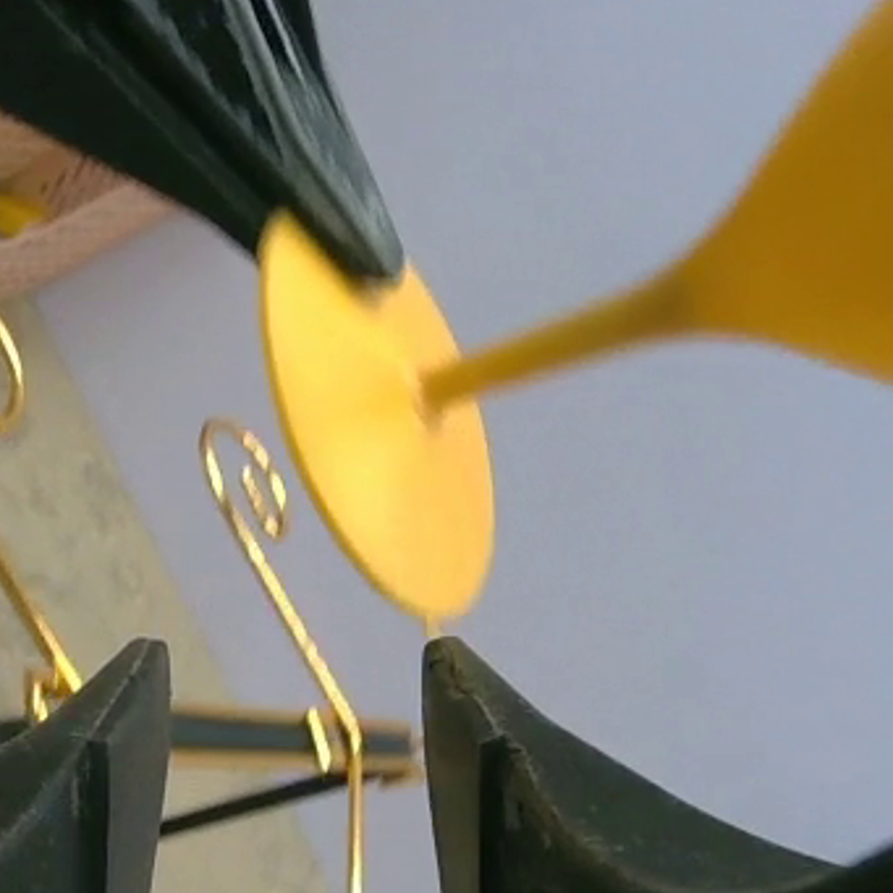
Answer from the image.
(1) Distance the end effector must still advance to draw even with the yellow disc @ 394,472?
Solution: Roughly 1 inch
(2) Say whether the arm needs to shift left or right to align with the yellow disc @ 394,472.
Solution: Right
